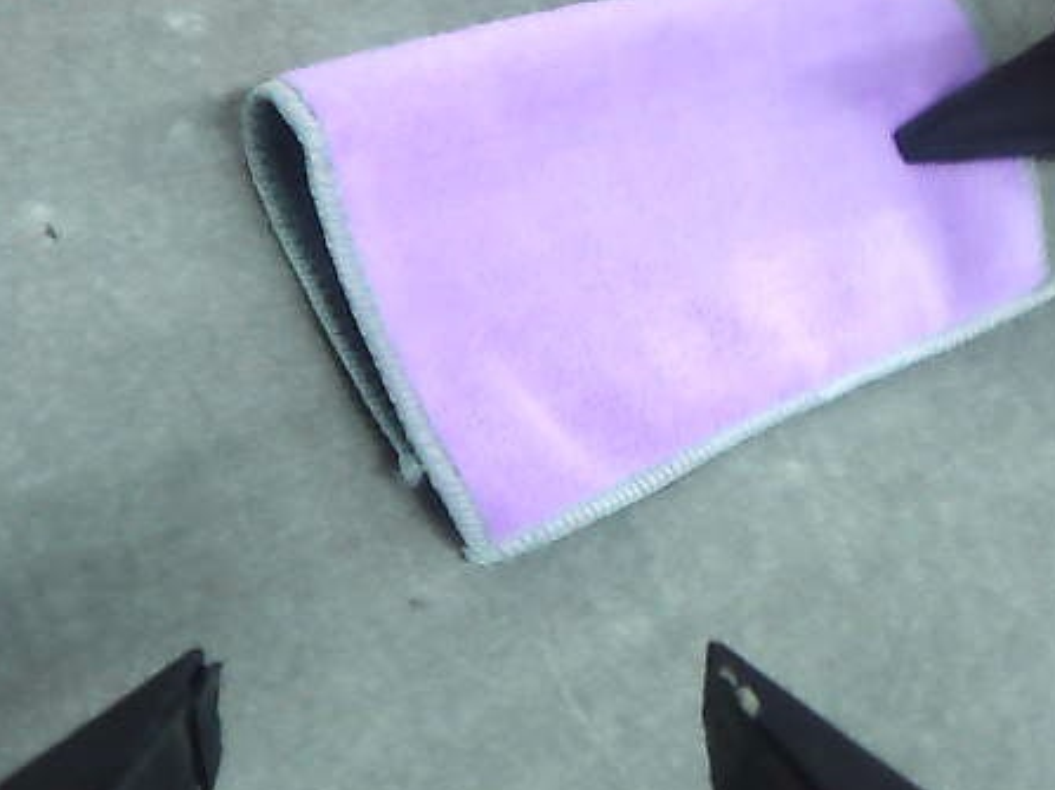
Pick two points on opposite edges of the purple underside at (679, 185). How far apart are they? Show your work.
True size: about 12.6 cm
Endpoints: (605, 0), (769, 407)
Size in the image = sqrt((769 - 605)^2 + (407 - 0)^2) = 439 px
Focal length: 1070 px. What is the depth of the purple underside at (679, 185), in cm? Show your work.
Depth = focal length * true size / size in the image = 1070 * 12.6 / 439 = 30.7 cm
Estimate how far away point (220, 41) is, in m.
0.286
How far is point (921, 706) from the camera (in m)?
0.299
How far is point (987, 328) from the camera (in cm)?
35.1
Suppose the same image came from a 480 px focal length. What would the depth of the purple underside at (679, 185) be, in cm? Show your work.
Depth = focal length * true size / size in the image = 480 * 12.6 / 439 = 13.8 cm
